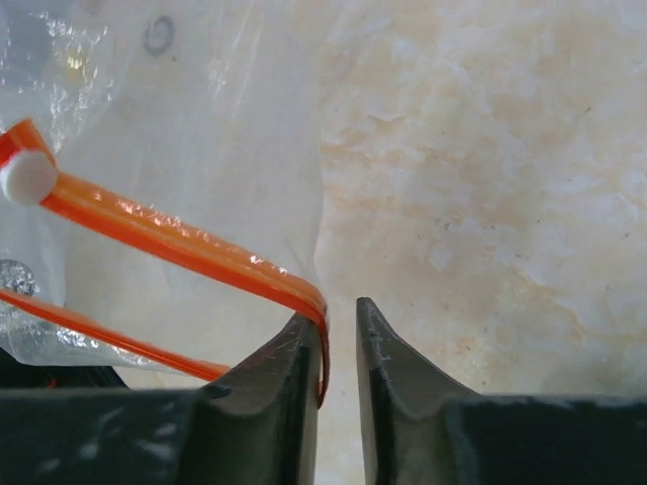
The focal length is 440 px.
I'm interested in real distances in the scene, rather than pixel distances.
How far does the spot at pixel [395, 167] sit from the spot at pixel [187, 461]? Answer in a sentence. The spot at pixel [395, 167] lies at a distance from the spot at pixel [187, 461] of about 10.9 in.
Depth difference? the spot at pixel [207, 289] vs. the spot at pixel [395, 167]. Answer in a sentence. Subtracting the depth of the spot at pixel [395, 167] from that of the spot at pixel [207, 289] gives 2.9 in.
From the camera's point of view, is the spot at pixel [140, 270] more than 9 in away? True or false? True
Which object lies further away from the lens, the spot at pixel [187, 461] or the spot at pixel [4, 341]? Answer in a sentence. Of the spot at pixel [187, 461] and the spot at pixel [4, 341], the one with the larger depth is the spot at pixel [4, 341].
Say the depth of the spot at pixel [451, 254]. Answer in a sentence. The distance between the lens and the spot at pixel [451, 254] is 10.5 in.
